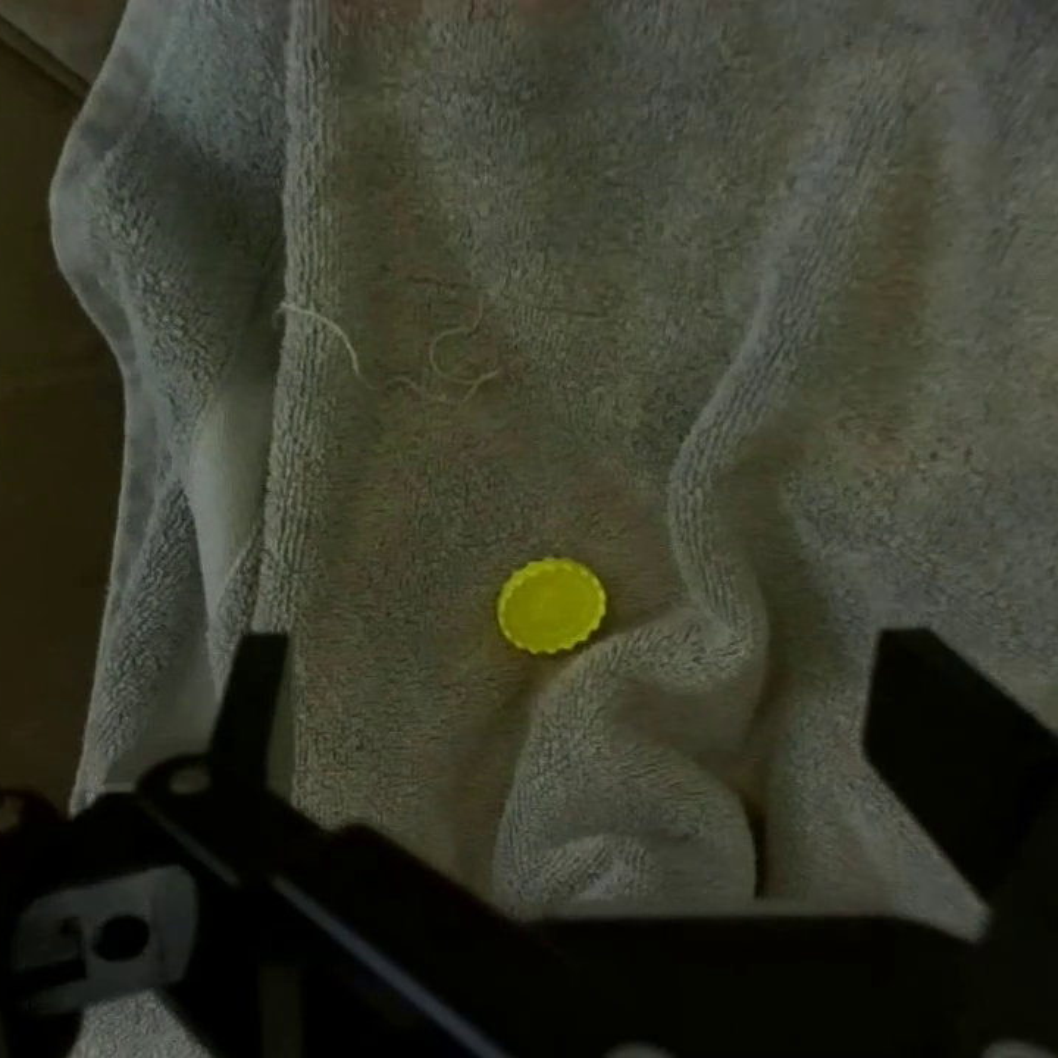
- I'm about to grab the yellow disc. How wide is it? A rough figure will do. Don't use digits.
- Thirty-one millimetres
